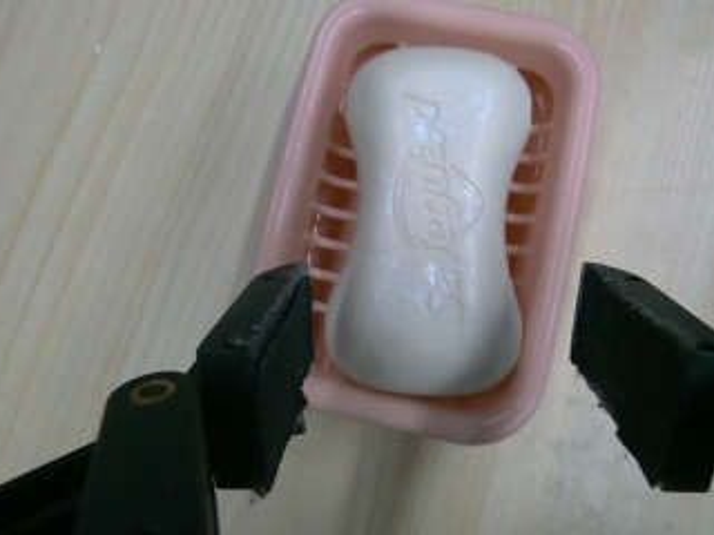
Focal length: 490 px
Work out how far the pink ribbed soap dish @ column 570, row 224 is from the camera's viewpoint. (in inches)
approximately 5.0 in

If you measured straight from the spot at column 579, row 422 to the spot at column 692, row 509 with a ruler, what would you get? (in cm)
approximately 4.4 cm

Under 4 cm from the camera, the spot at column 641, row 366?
no

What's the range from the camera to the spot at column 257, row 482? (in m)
approximately 0.074 m

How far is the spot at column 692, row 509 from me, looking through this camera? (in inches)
approximately 5.6 in

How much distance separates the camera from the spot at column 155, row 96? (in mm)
approximately 182 mm

